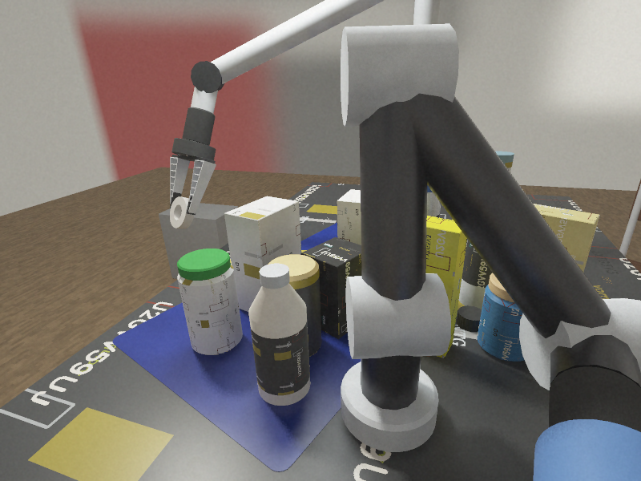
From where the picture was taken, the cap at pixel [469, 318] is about 0.511 m away.
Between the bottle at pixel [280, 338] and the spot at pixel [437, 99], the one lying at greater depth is the bottle at pixel [280, 338].
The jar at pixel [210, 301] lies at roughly 0.448 m from the camera.
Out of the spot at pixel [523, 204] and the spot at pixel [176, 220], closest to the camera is the spot at pixel [523, 204].
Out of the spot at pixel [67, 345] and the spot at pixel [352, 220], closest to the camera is the spot at pixel [352, 220].
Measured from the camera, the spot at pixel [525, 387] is 0.421 m away.
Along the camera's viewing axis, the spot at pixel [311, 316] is 0.451 m out.
